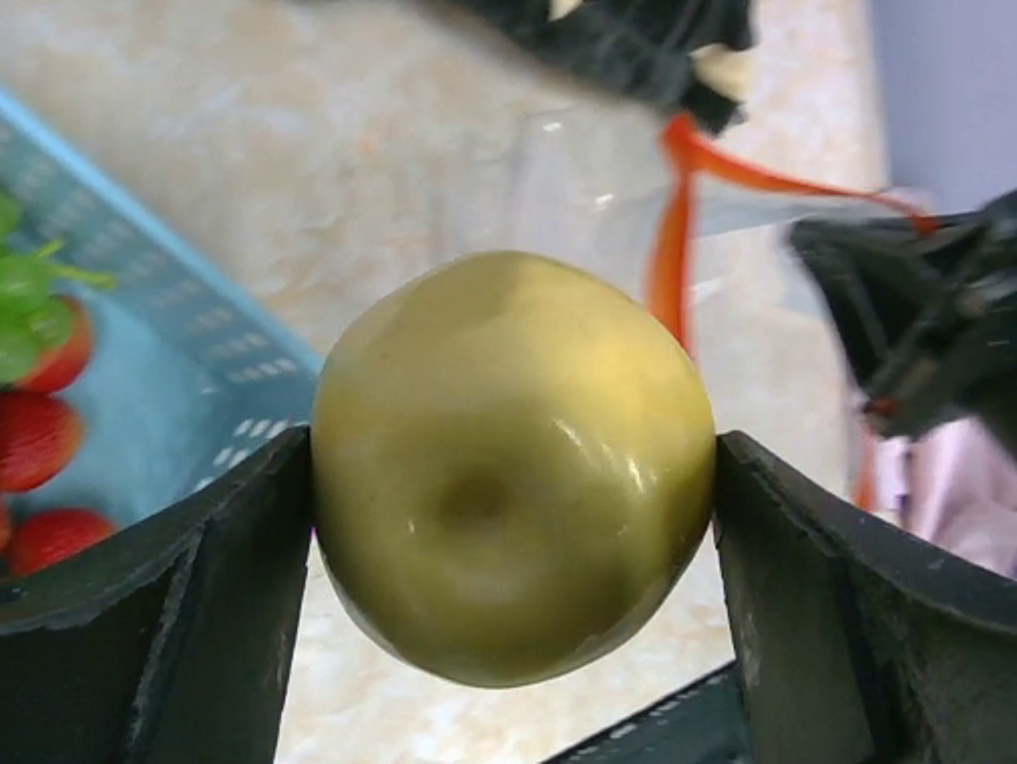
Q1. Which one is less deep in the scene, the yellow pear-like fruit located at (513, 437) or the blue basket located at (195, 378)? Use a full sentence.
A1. Between the yellow pear-like fruit located at (513, 437) and the blue basket located at (195, 378), the lens is nearest to the yellow pear-like fruit.

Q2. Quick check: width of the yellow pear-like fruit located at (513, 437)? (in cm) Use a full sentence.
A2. The yellow pear-like fruit located at (513, 437) is approximately 6.4 centimetres in width.

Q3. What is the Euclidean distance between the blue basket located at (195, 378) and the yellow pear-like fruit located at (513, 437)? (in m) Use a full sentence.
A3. The direct distance between the blue basket located at (195, 378) and the yellow pear-like fruit located at (513, 437) works out to 0.265 metres.

